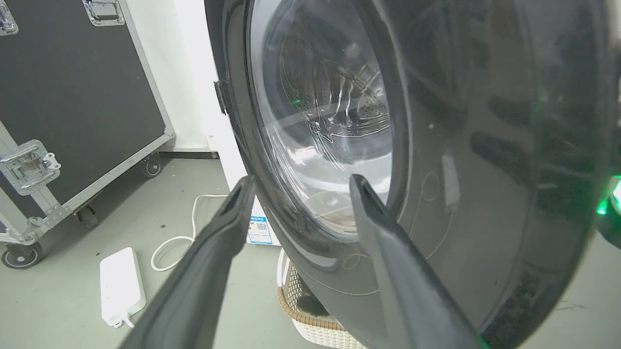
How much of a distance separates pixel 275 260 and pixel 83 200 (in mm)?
723

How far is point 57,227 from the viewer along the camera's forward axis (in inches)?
36.58

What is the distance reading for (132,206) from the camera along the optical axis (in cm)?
99.7

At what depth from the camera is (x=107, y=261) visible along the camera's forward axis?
71.3 cm

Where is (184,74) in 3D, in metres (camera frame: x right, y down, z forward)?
(-0.560, -0.428, 1.060)

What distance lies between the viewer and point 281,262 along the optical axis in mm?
469

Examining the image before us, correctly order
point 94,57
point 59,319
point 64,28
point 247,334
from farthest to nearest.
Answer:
point 94,57 → point 64,28 → point 59,319 → point 247,334

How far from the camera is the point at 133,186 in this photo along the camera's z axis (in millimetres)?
1142

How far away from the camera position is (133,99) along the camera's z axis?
1001 millimetres

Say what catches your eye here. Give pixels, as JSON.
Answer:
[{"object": "washing machine door", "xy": [461, 169]}]

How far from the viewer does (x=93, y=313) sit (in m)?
0.600

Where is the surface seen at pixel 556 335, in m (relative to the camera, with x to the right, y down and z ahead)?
(0.513, 0.345, 0.445)

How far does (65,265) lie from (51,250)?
0.145 metres

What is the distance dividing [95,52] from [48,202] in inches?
21.64

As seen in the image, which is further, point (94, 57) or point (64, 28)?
point (94, 57)

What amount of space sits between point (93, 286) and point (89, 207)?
1.112 ft

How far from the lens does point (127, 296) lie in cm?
60.4

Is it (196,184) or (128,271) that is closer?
(128,271)
